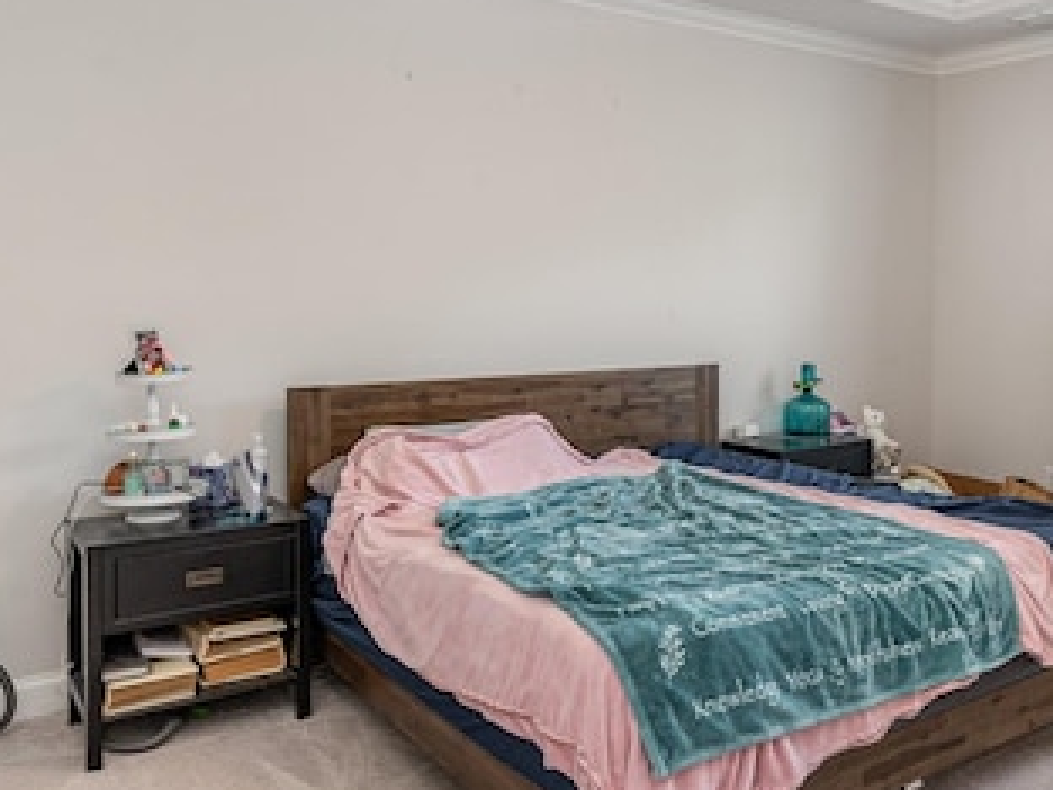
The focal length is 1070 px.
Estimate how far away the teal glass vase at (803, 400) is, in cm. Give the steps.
Edges: (806, 361), (806, 438)
True size ≈ 35.1 cm
Size in pixels = 438 - 361 = 77 px
Distance = focal length * true size / size in pixels = 1070 * 35.1 / 77 = 487.8 cm
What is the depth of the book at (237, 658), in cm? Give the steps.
Edges: (199, 670), (287, 653)
True size ≈ 26.8 cm
Size in pixels = sqrt((287 - 199)^2 + (670 - 653)^2) = 90 px
Distance = focal length * true size / size in pixels = 1070 * 26.8 / 90 = 318.6 cm
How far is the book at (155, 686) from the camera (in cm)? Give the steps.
Edges: (103, 695), (198, 676)
True size ≈ 27.5 cm
Size in pixels = sqrt((198 - 103)^2 + (695 - 676)^2) = 97 px
Distance = focal length * true size / size in pixels = 1070 * 27.5 / 97 = 303.4 cm
